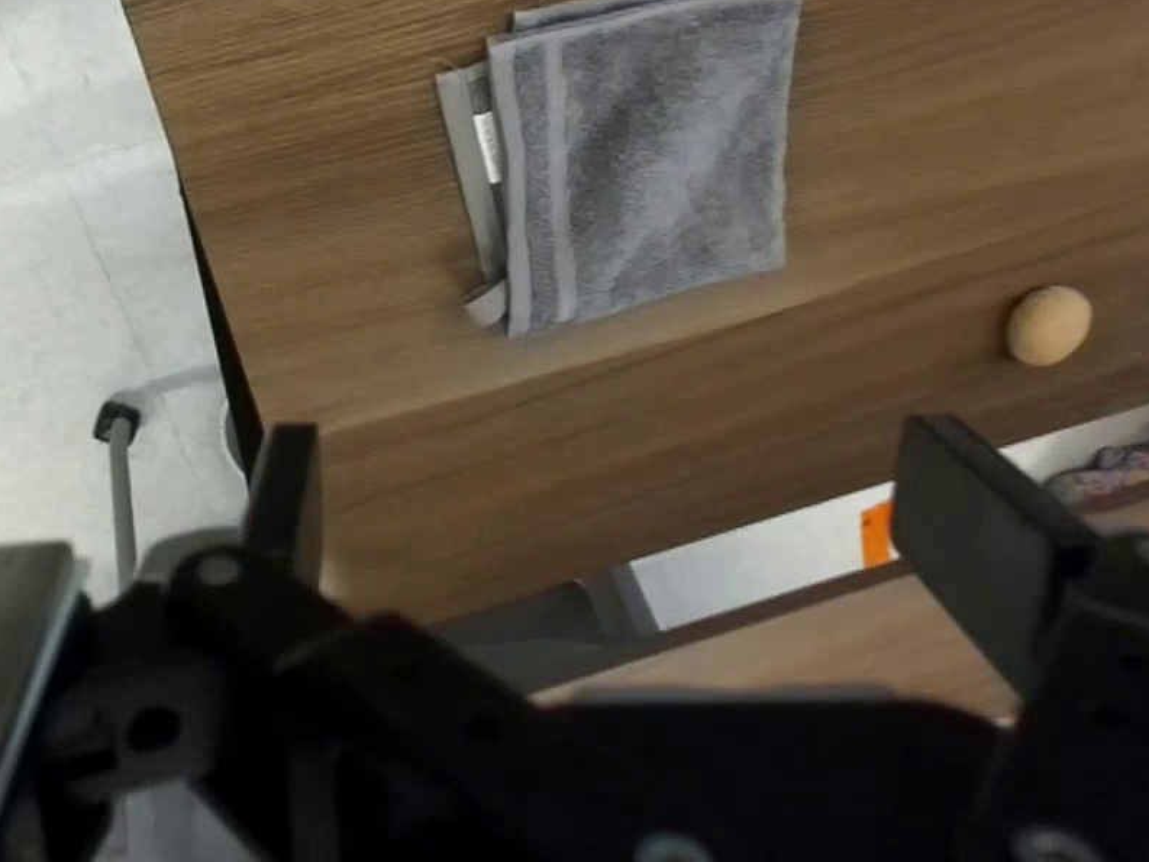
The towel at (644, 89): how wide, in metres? About 0.160 m across.
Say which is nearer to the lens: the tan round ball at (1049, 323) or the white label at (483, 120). Looks like the white label.
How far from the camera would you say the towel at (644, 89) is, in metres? Its depth is about 0.566 m.
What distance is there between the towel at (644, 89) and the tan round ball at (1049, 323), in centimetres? Around 30.8 cm, point to point.
